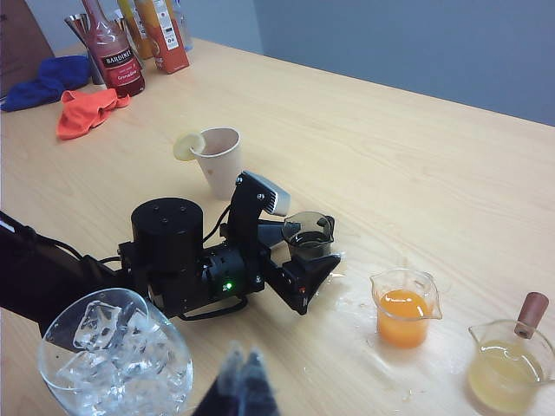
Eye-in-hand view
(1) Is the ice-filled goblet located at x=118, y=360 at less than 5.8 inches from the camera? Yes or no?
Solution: no
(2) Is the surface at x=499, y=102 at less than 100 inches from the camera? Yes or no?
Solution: yes
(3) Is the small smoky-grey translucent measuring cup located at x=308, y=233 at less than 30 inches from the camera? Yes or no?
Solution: yes
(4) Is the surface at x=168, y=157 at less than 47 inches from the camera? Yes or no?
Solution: yes
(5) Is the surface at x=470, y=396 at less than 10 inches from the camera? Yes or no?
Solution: no
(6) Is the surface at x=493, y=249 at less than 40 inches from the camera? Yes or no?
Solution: yes
